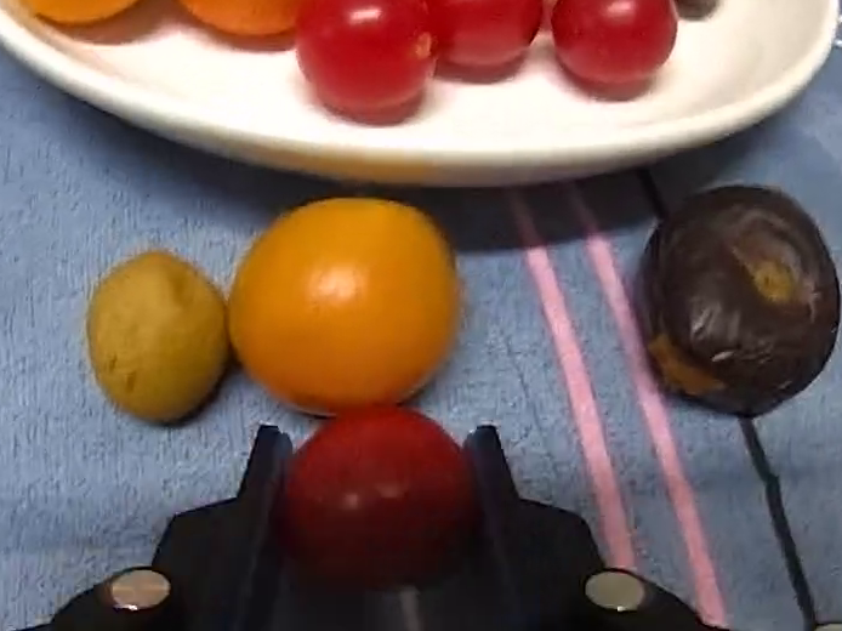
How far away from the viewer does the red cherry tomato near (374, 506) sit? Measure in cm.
10.0
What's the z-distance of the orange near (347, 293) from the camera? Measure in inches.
4.4
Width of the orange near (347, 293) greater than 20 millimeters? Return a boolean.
True
